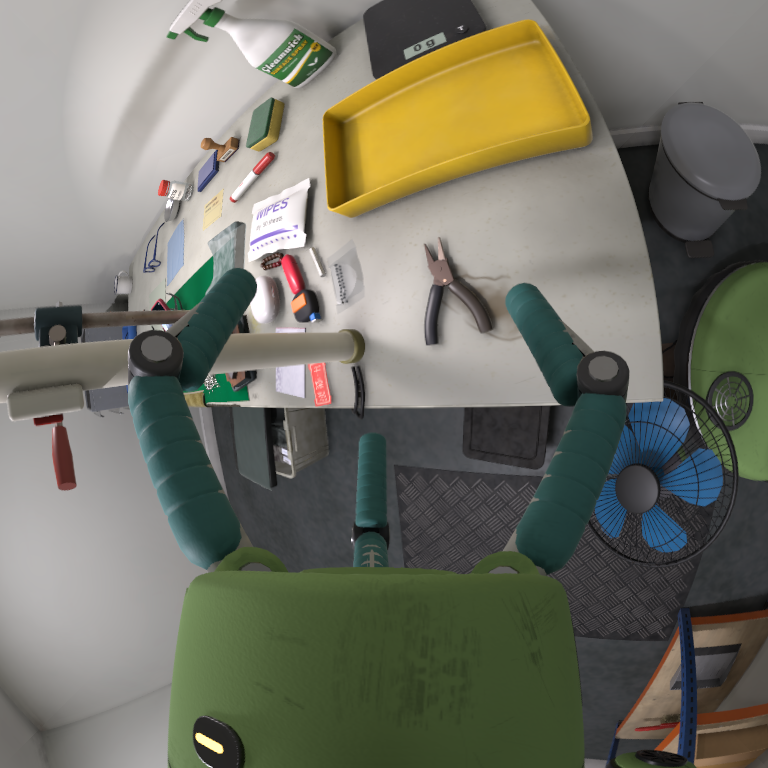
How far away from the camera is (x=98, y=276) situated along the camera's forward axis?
1.213m

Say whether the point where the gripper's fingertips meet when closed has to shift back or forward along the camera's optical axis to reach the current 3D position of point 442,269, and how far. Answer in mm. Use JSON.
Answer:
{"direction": "forward", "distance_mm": 185}

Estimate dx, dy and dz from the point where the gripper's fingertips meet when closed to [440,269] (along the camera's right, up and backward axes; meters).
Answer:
(0.058, 0.101, -0.186)

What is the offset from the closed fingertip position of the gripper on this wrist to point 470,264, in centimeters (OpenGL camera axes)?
(8.7, 10.4, -17.6)

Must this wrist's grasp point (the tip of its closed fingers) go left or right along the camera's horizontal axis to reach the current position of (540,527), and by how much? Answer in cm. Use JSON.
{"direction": "right", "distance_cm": 3.2}

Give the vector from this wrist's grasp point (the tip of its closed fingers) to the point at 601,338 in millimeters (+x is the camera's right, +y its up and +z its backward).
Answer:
(189, 26, -113)

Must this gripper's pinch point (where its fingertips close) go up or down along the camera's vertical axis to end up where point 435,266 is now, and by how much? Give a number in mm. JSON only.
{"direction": "up", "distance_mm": 105}

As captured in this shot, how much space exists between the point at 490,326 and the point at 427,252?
103mm

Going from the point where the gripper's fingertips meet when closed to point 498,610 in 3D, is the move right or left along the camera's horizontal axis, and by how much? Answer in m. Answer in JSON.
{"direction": "right", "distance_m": 0.016}

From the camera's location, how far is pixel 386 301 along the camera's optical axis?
369mm

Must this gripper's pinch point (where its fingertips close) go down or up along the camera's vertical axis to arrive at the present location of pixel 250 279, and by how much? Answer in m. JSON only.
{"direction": "up", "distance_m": 0.021}

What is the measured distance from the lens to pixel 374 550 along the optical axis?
0.118 metres

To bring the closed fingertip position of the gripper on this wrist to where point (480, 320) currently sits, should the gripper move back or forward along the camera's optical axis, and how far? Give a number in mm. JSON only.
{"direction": "forward", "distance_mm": 168}

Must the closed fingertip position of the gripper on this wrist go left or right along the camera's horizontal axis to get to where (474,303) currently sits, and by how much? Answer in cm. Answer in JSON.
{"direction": "right", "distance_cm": 8.7}

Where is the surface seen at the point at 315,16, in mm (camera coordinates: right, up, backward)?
(-120, 641, -313)

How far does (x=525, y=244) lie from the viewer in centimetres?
27.0

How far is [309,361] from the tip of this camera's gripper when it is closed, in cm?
22.2

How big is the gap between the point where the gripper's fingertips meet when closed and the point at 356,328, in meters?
0.277
